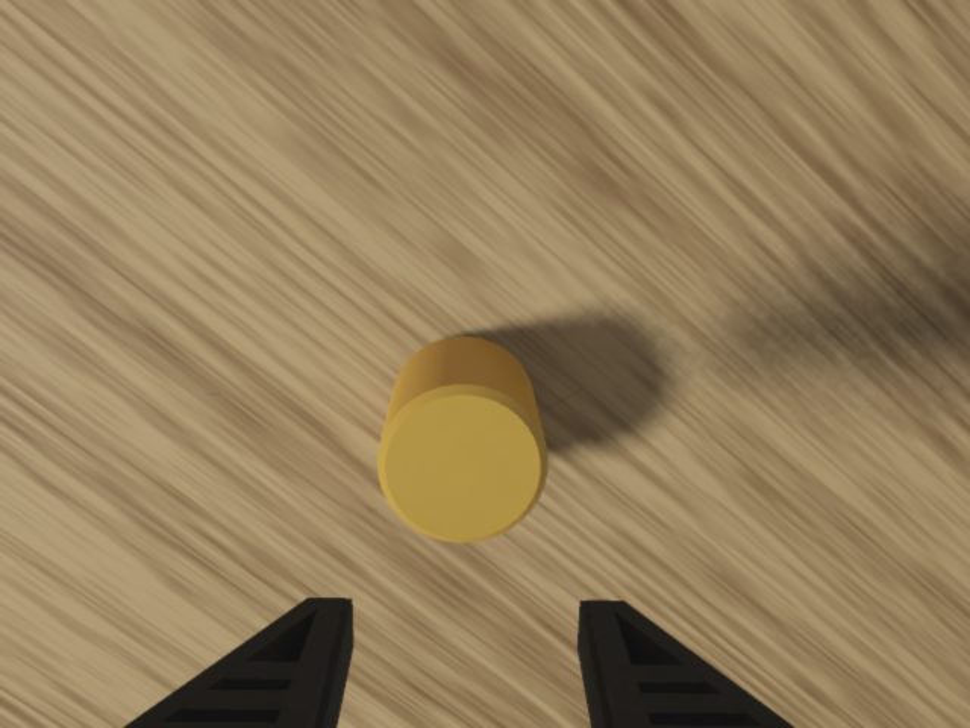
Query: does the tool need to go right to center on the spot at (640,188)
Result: yep
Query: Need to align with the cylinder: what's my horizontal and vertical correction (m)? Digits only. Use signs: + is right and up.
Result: -0.001, 0.005
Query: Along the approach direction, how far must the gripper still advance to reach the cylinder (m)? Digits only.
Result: 0.043
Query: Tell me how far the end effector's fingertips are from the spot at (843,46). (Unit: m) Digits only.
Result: 0.124
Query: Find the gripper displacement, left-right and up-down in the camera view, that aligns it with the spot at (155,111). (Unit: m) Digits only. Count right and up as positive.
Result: -0.056, 0.056
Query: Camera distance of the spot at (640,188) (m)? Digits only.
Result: 0.171
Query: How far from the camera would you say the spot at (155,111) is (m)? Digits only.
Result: 0.165
